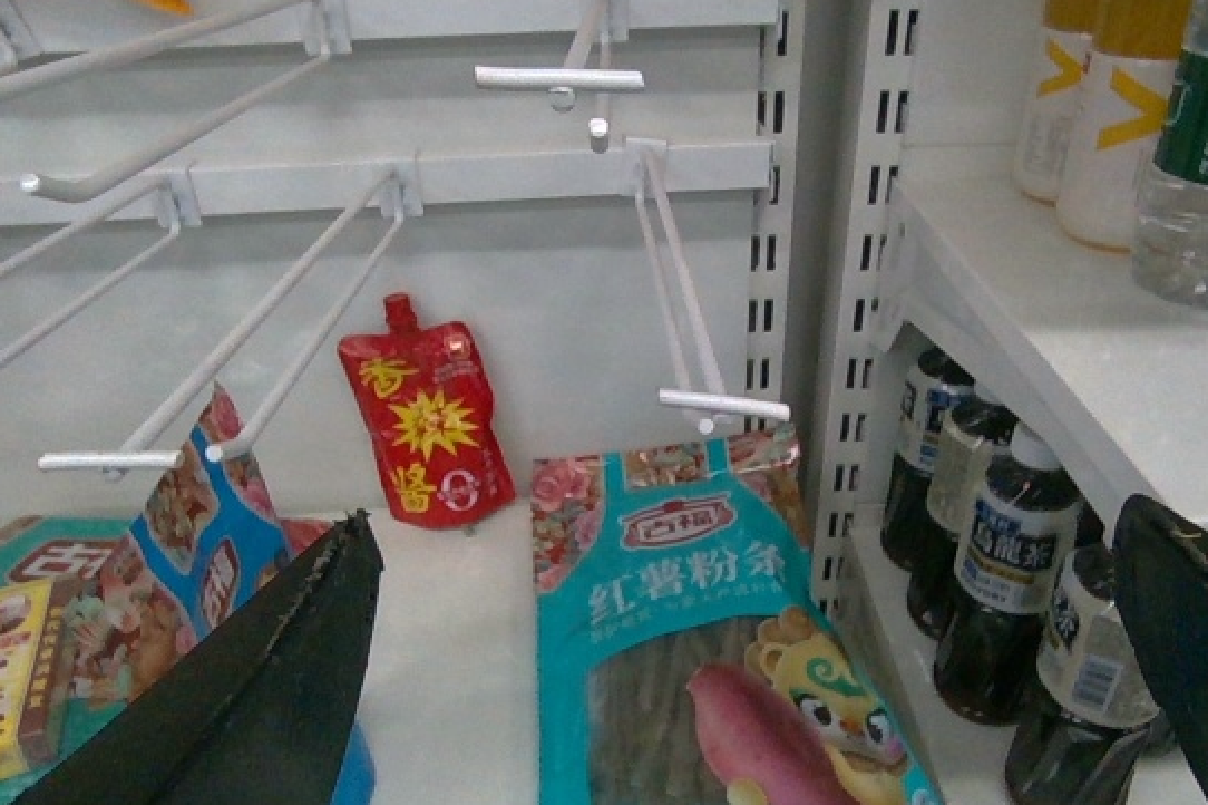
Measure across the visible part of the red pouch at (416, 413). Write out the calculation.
Real size ~ 9.2 cm
Edges: (368, 430), (491, 389)
Apparent size = sqrt((491 - 368)**2 + (430 - 389)**2) = 130 px
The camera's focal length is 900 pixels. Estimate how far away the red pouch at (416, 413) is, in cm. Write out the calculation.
Distance = focal length * real size / apparent size = 900 * 9.2 / 130 = 63.7 cm
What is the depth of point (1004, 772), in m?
0.525
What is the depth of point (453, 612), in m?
0.585
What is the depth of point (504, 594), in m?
0.598
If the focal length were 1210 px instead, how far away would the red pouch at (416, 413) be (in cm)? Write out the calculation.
Distance = focal length * real size / apparent size = 1210 * 9.2 / 130 = 85.6 cm
